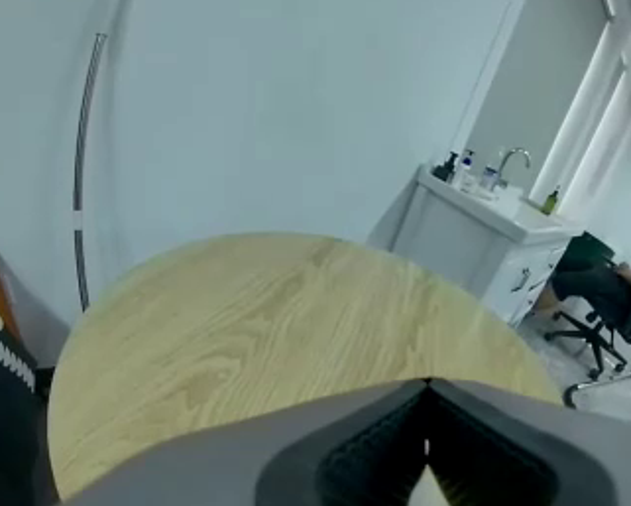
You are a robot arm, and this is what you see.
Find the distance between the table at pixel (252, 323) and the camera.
36.6 cm
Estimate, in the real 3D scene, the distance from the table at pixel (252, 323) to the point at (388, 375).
16.8 cm
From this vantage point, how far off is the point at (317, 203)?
97.5 cm
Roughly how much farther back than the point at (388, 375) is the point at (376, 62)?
45.1 cm
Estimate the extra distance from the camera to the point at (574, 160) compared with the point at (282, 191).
94.9 cm
